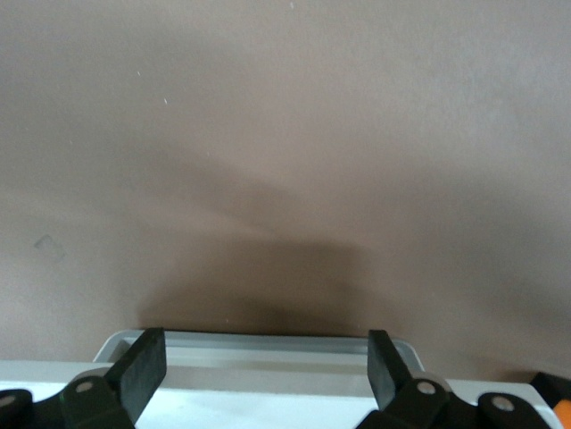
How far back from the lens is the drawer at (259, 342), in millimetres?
327
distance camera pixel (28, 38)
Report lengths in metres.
0.240
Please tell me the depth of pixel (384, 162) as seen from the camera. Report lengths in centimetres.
26.4
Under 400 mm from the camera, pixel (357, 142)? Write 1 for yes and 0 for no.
1
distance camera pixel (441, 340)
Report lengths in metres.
0.331
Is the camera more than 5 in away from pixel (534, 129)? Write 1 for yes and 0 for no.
1
